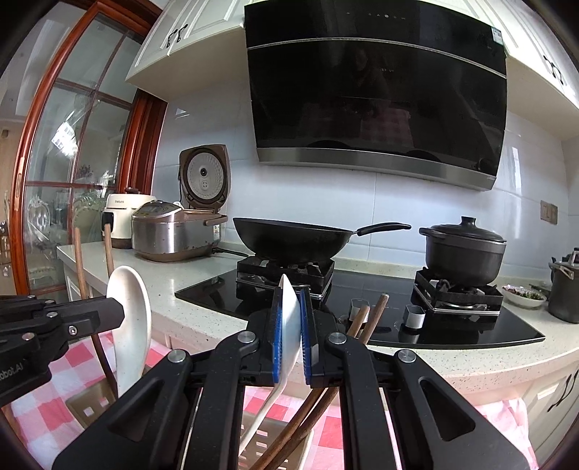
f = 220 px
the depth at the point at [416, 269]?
29.2 in
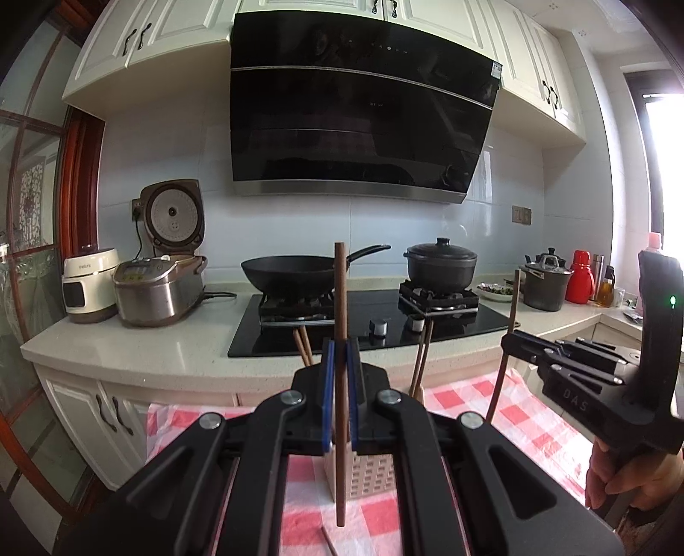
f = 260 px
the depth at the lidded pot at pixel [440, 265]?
28.9 in
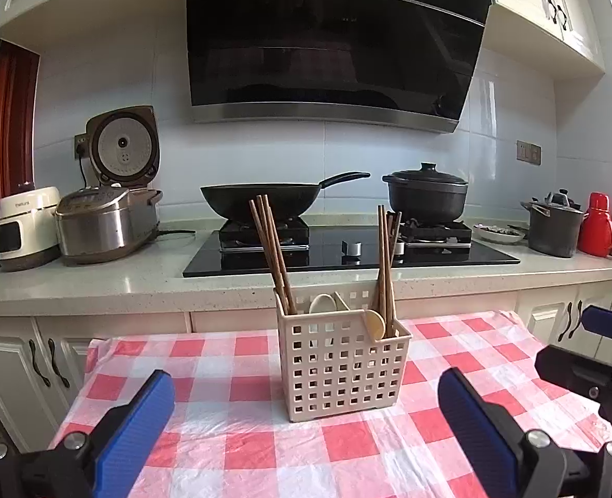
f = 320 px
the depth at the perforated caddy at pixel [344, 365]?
13.4 in
